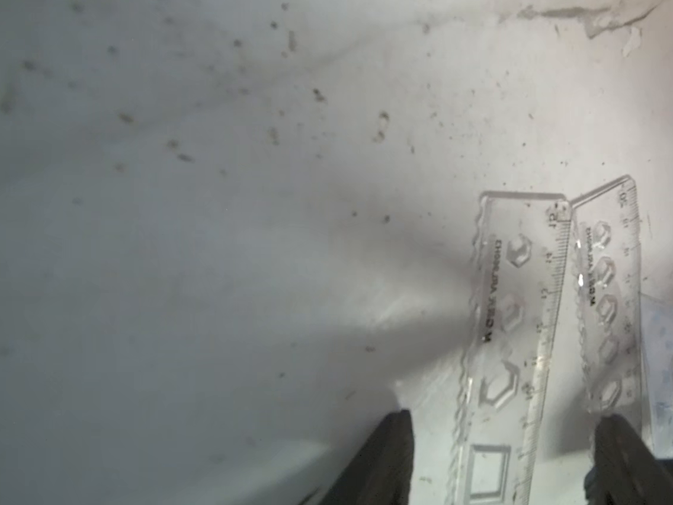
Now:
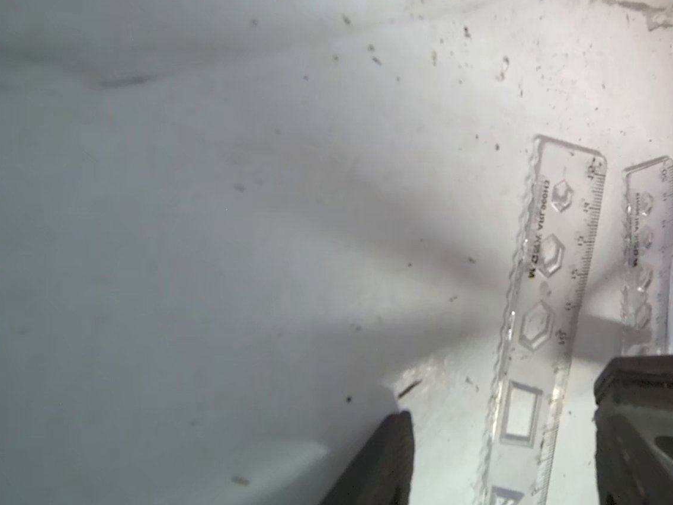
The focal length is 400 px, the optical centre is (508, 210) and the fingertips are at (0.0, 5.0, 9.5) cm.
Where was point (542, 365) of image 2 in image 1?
[508, 423]
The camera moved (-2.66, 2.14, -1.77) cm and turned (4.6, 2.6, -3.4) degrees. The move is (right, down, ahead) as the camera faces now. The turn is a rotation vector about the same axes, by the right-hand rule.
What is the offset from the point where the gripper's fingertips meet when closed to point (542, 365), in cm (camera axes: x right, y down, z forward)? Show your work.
Same point in image 1: (508, 423)
Lens distortion: small
With the camera's turn undone = (508, 423) rotated by (-4.6, -2.6, 3.4) degrees = (475, 466)
Disparity in y = 466 - 365 = 101 px
Pixels from centre = 466 - 210 = 256 px
Depth = (focal length * move down - pixels from centre * move ahead) / disparity = (400 * 2.14 - 256 * (-1.77)) / 101 = (856 - (-453.12)) / 101 = 1309.12 / 101 = 13.0 cm
Right of the camera ~ 1.1 cm
Down from the camera ~ 4.7 cm
Offset = (right, down, depth) - fingertips = (1.1, 4.7, 13.0) - (0.0, 5.0, 9.5) = (1.1, -0.3, 3.5) cm
Would the fingertips close on that exact spot? no
